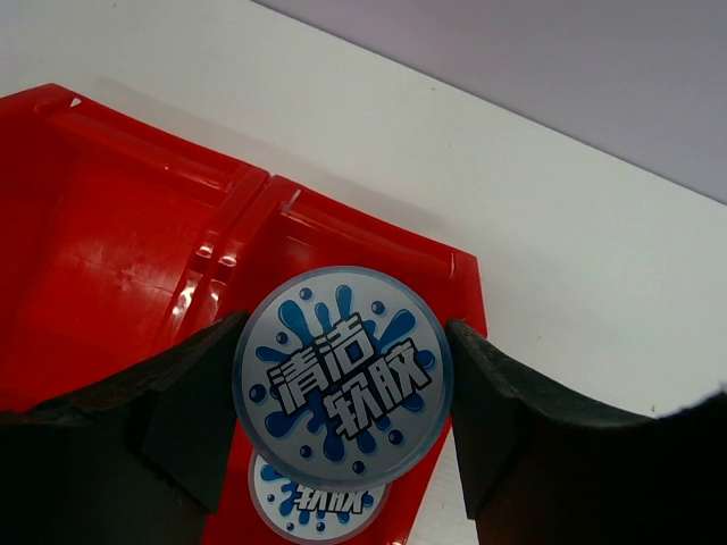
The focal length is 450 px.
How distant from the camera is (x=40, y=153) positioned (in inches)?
8.59

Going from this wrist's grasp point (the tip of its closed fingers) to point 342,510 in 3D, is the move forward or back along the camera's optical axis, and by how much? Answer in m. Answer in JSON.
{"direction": "forward", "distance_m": 0.044}

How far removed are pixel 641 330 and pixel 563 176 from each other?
4.45 inches

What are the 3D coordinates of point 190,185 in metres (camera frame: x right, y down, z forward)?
(-0.089, -0.047, 0.228)

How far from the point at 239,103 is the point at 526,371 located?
0.780 feet

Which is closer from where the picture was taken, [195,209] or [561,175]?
[195,209]

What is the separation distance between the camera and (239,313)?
14.7cm

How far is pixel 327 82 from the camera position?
0.27 m

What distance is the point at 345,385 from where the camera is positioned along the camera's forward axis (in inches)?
4.80

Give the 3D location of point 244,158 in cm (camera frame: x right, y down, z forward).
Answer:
(-7.1, -7.1, 26.7)

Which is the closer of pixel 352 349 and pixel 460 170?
pixel 352 349

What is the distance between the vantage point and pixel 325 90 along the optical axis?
0.27 m

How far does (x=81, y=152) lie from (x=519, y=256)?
25.7 centimetres

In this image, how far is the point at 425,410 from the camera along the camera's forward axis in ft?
0.40

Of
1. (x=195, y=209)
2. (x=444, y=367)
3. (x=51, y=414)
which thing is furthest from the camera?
(x=195, y=209)

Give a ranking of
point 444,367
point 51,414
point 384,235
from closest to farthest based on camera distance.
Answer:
point 51,414 → point 444,367 → point 384,235

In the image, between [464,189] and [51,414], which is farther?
[464,189]

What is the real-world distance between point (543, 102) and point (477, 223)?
0.264ft

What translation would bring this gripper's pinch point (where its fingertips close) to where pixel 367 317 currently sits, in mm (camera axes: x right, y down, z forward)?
(7, -5, -24)

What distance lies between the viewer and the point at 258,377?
12.3cm

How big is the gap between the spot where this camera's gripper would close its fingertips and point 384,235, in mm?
95

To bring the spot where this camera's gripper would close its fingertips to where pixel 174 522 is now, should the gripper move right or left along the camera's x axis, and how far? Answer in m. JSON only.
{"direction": "left", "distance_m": 0.033}

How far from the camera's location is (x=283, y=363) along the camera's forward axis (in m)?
0.12

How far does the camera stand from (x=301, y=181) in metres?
0.27

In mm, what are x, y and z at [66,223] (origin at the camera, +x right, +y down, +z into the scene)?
(-167, -30, 249)

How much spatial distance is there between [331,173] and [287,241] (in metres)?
0.05

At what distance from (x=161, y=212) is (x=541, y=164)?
234mm
